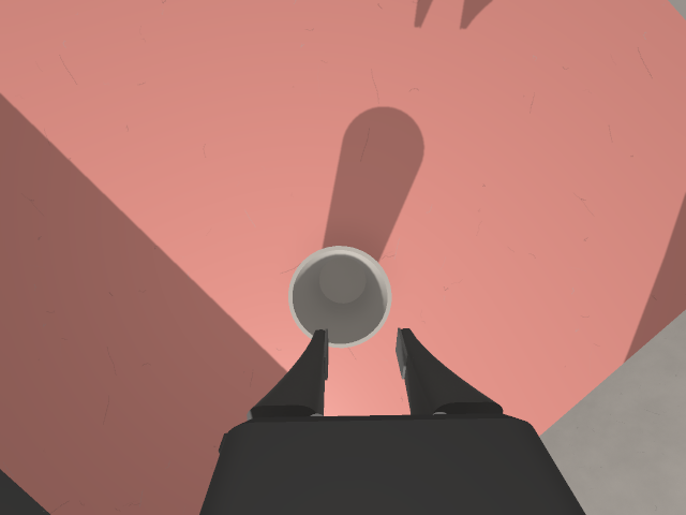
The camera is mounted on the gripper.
Suppose you drive the end effector forward by 0.2 m. Would you still come up short of the cup?
(A) No
(B) Yes
A
How far in front of the tool tip does the surface at (634, 273) sit along the gripper's axis, ignoring sideways offset?
(A) 0.136 m
(B) 0.079 m
A
Quick check: fingertips to the surface at (631, 333), along the approach axis, how far?
(A) 0.112 m
(B) 0.174 m
A
